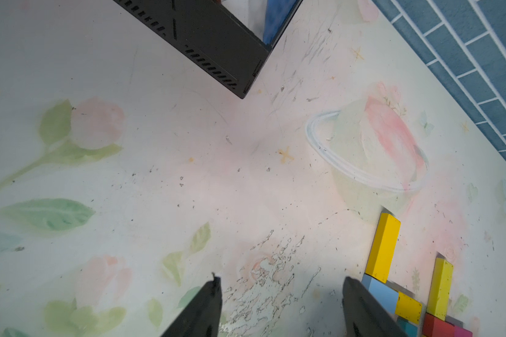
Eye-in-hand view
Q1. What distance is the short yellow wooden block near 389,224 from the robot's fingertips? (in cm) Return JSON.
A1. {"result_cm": 27.2}

